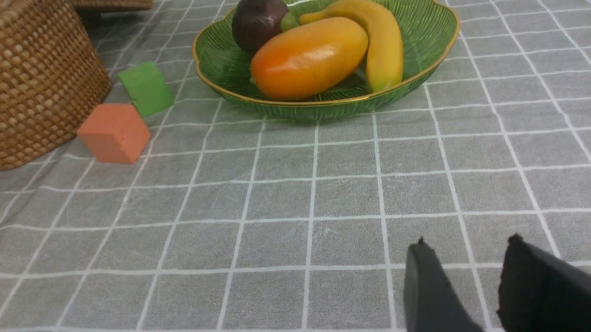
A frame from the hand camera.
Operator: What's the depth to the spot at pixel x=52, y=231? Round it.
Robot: 12 in
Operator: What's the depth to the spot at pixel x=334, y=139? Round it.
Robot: 14 in
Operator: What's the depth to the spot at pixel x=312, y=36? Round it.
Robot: 14 in
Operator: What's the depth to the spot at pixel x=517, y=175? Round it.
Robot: 11 in
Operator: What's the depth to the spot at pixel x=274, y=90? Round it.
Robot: 14 in
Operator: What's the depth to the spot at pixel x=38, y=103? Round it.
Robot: 14 in
